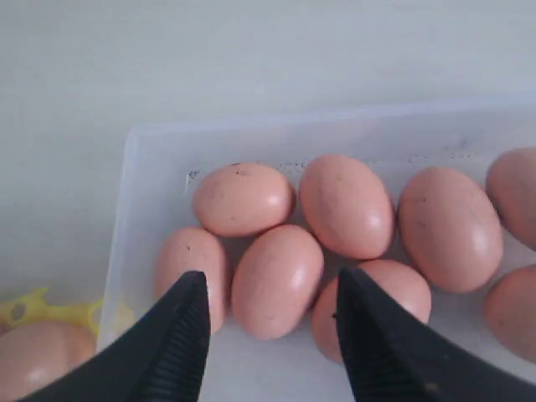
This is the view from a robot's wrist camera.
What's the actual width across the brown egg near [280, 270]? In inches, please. Maybe 1.5 inches.
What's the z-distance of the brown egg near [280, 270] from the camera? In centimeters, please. Somewhere near 19.5 centimeters.
